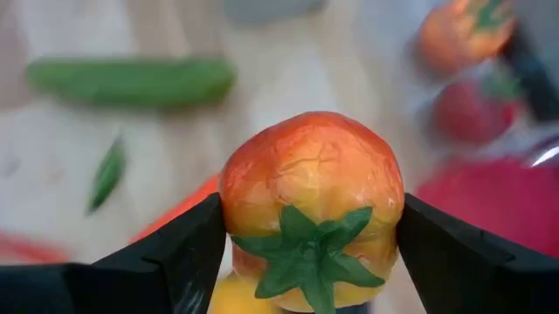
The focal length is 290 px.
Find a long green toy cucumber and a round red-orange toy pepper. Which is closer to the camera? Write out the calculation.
Long green toy cucumber: pixel (131, 82), depth ≈ 23.0 cm
Round red-orange toy pepper: pixel (311, 205), depth ≈ 8.6 cm
Compare the depths: 8.6 < 23.0
Answer: round red-orange toy pepper
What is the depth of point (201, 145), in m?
0.27
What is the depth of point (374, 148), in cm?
9.4
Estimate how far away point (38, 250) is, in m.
0.23
